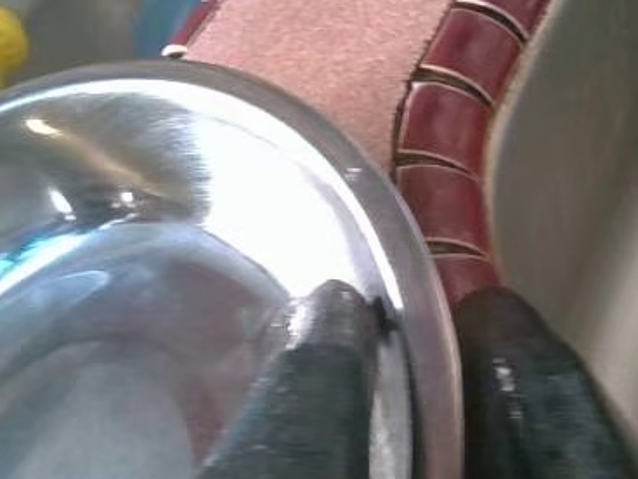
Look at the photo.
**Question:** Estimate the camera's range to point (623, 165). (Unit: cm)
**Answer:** 25.4 cm.

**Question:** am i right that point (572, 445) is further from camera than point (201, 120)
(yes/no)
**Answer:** No.

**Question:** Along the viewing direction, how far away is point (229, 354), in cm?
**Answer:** 13.6 cm.

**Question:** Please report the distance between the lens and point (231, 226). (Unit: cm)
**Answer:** 14.1 cm.

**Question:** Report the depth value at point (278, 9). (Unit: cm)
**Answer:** 17.6 cm.

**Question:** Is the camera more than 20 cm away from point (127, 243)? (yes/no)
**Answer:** No.

